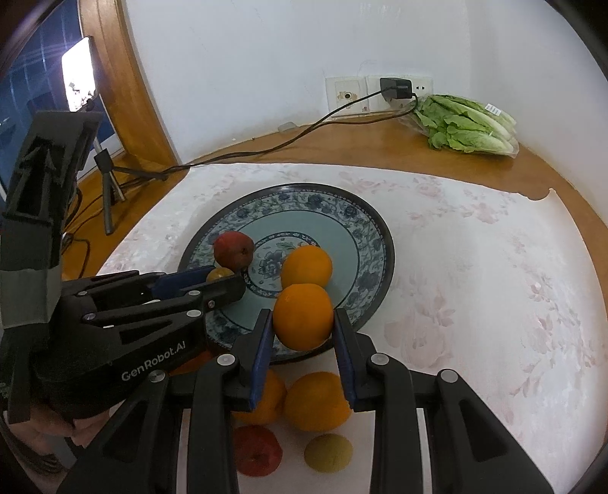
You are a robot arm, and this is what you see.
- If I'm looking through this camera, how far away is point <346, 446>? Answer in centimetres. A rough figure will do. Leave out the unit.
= 9
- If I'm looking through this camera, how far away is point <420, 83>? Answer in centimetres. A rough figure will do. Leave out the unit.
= 38
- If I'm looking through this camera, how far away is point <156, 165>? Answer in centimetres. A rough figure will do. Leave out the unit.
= 39
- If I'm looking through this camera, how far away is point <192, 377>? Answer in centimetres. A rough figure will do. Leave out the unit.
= 7
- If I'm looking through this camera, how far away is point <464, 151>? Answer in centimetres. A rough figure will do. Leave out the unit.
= 28
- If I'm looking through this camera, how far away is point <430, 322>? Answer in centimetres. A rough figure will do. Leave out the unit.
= 14
